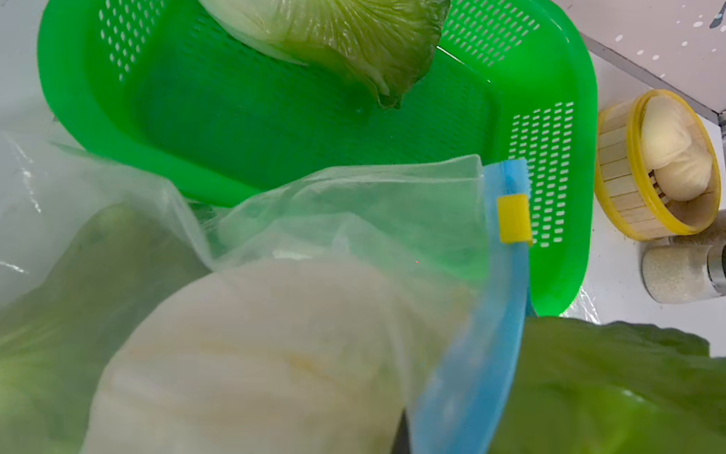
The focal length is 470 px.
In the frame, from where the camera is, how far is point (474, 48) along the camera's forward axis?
447mm

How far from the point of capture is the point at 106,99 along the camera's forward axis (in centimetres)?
27.2

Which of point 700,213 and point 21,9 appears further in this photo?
point 700,213

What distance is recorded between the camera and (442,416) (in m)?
0.089

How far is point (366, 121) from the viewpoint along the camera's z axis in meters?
0.408

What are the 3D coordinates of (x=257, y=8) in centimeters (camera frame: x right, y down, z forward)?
(-7.0, -14.0, 31.6)

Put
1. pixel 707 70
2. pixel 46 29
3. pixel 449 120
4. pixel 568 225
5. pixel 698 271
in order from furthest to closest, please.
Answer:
pixel 707 70
pixel 698 271
pixel 449 120
pixel 568 225
pixel 46 29

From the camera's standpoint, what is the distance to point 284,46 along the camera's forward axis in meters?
0.333

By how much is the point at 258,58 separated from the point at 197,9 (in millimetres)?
54

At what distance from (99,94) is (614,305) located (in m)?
0.507

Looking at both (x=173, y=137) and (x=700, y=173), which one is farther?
(x=700, y=173)

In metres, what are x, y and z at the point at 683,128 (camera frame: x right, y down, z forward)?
(0.349, -0.099, 0.468)

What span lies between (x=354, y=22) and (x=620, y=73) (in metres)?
0.446

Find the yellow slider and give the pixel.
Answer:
(513,219)

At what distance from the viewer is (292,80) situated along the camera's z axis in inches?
15.11

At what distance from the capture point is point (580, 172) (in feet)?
1.279

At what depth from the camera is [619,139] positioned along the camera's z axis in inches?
19.31

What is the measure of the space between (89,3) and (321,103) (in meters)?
0.182

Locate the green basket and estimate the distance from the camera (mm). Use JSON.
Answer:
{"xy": [64, 45], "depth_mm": 236}
